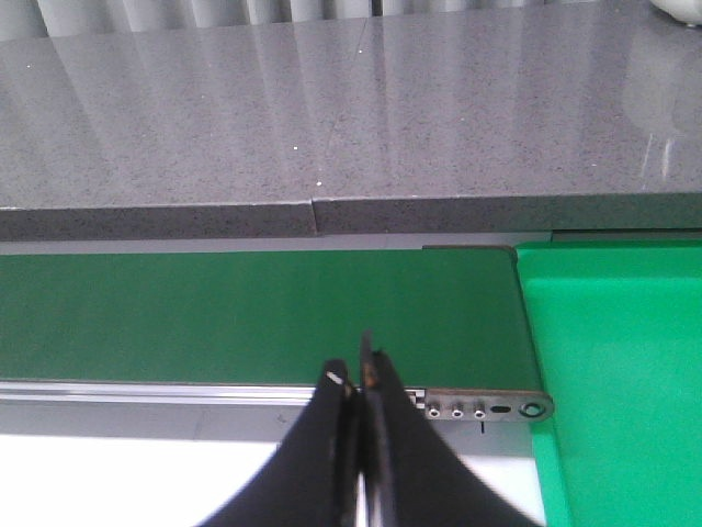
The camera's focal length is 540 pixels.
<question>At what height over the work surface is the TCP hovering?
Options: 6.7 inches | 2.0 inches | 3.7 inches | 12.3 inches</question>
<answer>6.7 inches</answer>
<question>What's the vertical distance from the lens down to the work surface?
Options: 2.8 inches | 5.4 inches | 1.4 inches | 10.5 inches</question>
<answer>10.5 inches</answer>
